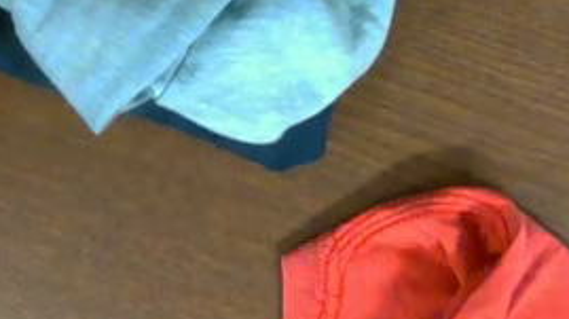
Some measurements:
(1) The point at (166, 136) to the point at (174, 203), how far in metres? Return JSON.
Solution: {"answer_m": 0.028}
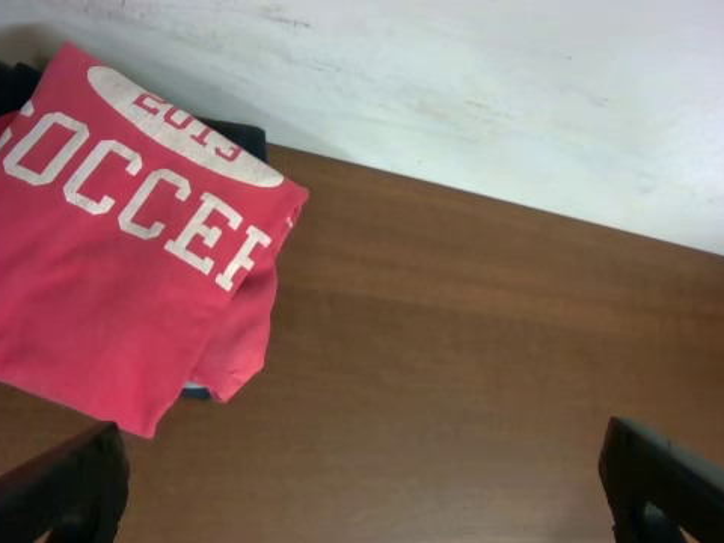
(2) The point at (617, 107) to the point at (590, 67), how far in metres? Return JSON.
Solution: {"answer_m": 0.067}
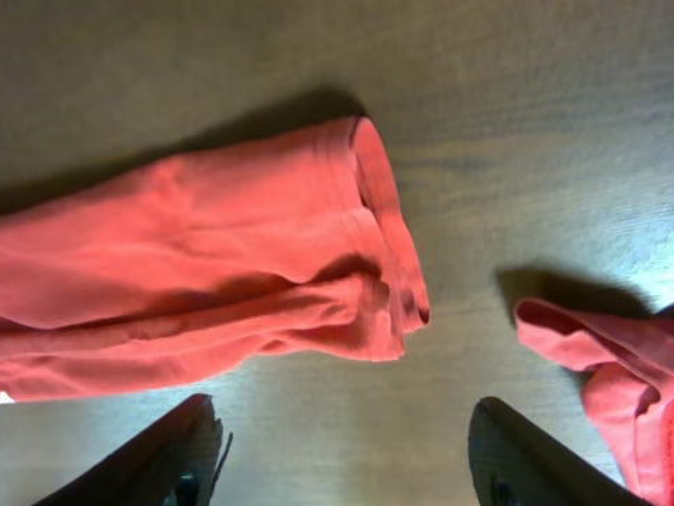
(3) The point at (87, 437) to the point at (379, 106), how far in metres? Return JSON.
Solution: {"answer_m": 0.367}
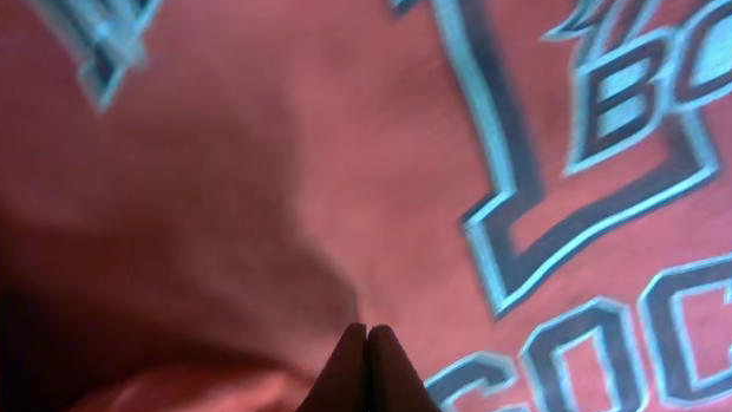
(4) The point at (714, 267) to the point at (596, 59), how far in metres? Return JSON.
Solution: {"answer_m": 0.067}
